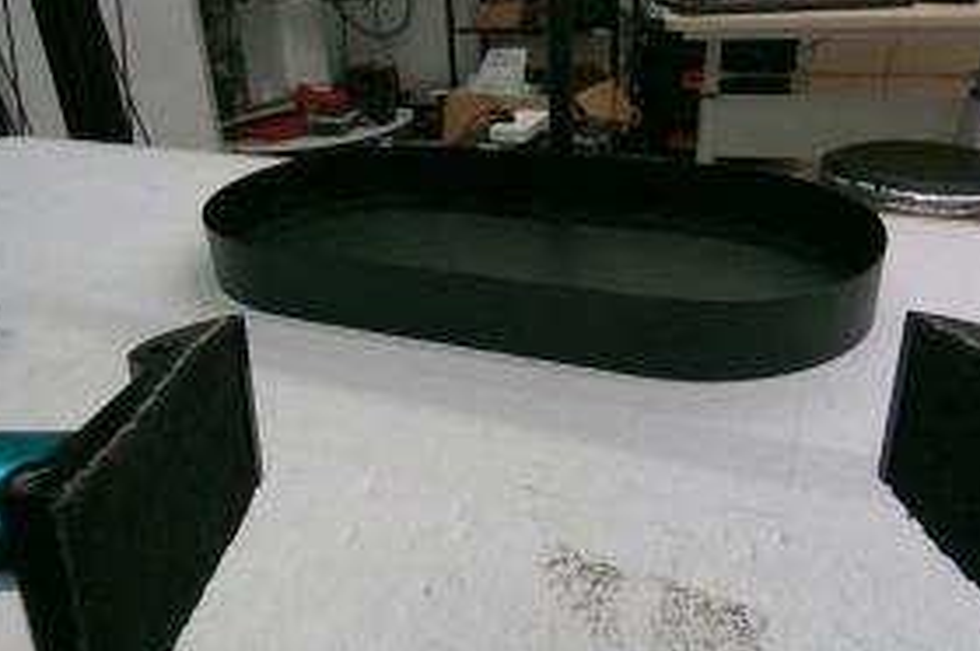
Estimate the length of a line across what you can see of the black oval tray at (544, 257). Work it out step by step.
Physical size ≈ 28.0 cm
Edges: (203, 226), (875, 290)
Size in pixels = √((875 - 203)² + (290 - 226)²) = 675 px
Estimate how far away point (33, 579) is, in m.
0.061
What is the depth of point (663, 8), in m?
1.463
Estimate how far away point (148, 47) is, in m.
2.126
